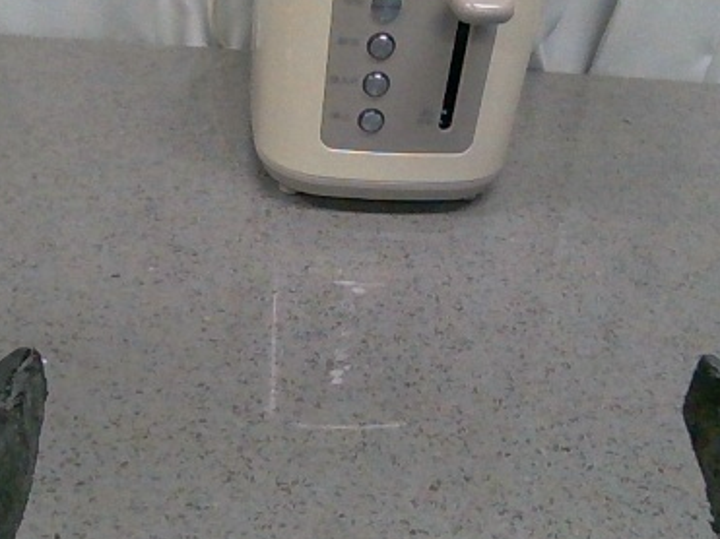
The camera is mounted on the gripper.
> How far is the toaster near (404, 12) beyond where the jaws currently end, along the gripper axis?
30.9 centimetres forward.
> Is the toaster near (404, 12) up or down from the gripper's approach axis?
Down.
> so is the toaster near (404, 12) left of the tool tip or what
no
